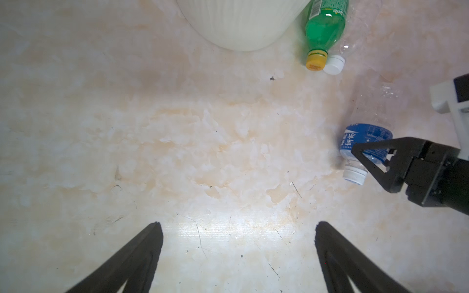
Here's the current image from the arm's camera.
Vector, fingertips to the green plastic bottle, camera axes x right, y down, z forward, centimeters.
(14.1, -23.5, 15.8)
